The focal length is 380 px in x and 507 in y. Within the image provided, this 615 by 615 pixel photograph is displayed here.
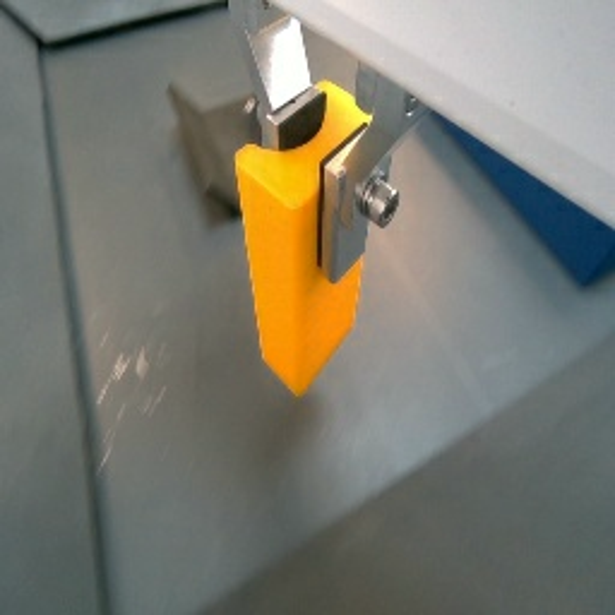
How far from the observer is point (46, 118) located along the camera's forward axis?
39.0 cm

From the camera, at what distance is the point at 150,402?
0.26 m

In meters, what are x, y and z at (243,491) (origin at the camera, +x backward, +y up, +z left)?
(-0.233, -0.086, 0.035)

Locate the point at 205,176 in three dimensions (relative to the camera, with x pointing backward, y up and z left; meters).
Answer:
(-0.301, 0.079, 0.076)

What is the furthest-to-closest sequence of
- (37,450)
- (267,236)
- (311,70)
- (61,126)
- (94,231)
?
(311,70) > (61,126) > (94,231) > (37,450) > (267,236)

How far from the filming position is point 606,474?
6.97 inches

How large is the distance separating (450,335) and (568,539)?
14.0 centimetres

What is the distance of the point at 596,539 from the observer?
0.15m

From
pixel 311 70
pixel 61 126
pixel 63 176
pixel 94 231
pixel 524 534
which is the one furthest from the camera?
pixel 311 70

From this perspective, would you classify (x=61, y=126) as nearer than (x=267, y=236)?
No

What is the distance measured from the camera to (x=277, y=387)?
0.26 meters

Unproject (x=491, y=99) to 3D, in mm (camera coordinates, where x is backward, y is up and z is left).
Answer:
(-67, 28, -34)

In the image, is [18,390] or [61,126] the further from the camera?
[61,126]

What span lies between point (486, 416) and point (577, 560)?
0.366 ft

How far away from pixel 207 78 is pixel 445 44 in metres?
0.42

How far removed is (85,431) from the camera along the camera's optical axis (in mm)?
245

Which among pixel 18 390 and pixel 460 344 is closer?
pixel 18 390

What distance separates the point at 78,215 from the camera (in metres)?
0.33

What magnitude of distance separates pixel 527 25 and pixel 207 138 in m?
0.33

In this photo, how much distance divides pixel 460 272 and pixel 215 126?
0.842 ft

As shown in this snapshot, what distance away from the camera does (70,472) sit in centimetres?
21.8

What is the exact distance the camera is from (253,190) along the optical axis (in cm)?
13.5

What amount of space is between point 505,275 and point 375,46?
0.28m
